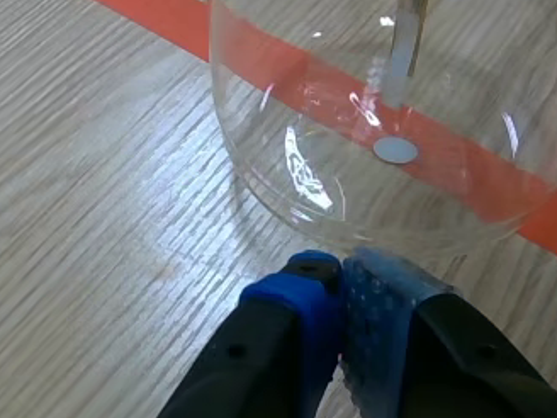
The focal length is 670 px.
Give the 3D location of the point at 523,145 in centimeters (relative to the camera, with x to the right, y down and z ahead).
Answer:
(7.0, -1.8, 19.0)

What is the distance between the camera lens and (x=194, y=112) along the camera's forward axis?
7.82 inches

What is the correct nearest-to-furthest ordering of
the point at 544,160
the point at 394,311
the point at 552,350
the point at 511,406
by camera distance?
the point at 511,406
the point at 394,311
the point at 552,350
the point at 544,160

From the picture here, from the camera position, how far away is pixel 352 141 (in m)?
0.191

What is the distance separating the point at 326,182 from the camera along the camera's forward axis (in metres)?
0.183

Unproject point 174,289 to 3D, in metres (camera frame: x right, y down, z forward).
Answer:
(-0.026, 0.021, 0.169)

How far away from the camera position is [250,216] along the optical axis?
0.180 m

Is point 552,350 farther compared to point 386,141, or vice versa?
point 386,141

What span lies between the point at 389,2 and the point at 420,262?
98mm

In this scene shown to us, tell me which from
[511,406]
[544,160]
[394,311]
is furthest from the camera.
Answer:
[544,160]

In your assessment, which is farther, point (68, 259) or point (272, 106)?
point (272, 106)

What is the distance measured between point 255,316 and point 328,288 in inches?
0.93

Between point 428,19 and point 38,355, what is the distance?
155 millimetres

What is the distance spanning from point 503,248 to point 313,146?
0.193ft

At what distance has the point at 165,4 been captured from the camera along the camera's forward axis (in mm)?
224

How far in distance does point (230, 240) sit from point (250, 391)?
80 mm

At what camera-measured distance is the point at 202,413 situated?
9.3 cm

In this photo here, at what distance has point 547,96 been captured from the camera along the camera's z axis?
0.199 meters

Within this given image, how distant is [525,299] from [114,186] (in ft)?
0.370

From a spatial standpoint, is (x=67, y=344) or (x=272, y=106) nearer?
(x=67, y=344)

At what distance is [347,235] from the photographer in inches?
6.90

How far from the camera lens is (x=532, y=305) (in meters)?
0.164

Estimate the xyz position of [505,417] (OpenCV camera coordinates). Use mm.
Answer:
(32, 30, 92)
